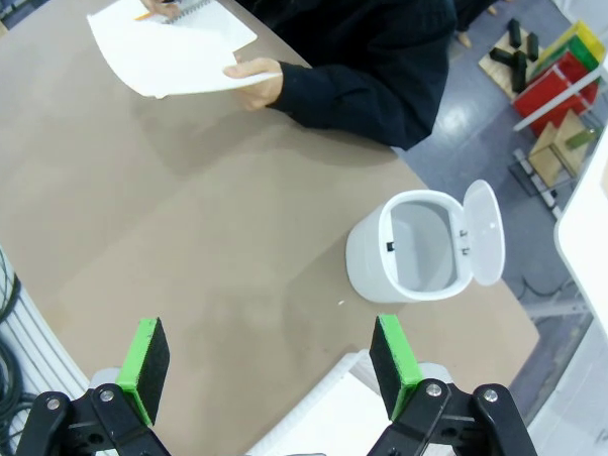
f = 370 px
### Pixel <243, 451> is how far from the camera, in inches?
Around 17.8 in.

### Pick the farther one: pixel <529, 140> or pixel <173, 191>.
Pixel <529, 140> is further.

### Kindly provide the distance between pixel <173, 191> and pixel <529, 140>. [inches]
Around 81.2 in.

### Report the depth value at pixel <183, 441>. [inches]
It's roughly 17.3 in from the lens.

### Is pixel <58, 369> nearer than 50 in to the camera or not?
yes

